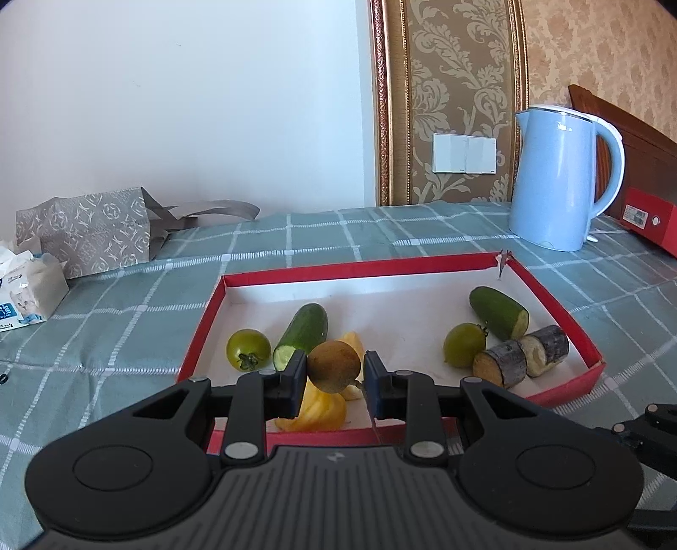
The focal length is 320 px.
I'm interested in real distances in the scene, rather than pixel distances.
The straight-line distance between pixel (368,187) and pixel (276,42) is four hundred seven millimetres.
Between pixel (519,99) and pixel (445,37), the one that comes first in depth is pixel (445,37).
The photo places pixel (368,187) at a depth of seven hundred four millimetres.
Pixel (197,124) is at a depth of six hundred five millimetres.
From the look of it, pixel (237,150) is six hundred fifty-two millimetres from the camera.
